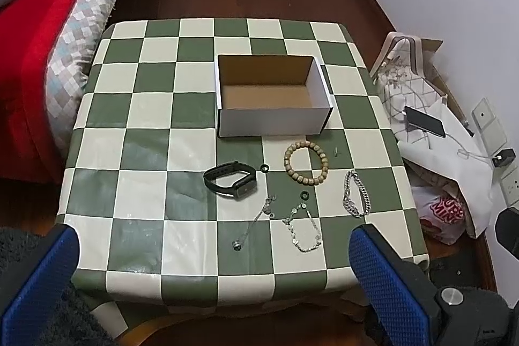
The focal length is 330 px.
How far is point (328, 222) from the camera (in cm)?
45.0
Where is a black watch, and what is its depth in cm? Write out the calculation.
Location: (243, 185)
Edges: (206, 187), (256, 175)
Size in pixels = √((256 - 206)² + (187 - 175)²) = 51 px
Actual size ≈ 7.3 cm
Distance = focal length × actual size / size in pixels = 330 × 7.3 / 51 = 47.2 cm
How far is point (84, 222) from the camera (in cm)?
44.3
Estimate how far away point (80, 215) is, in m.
0.448
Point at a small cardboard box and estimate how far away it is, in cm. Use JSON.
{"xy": [264, 96], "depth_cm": 58.7}
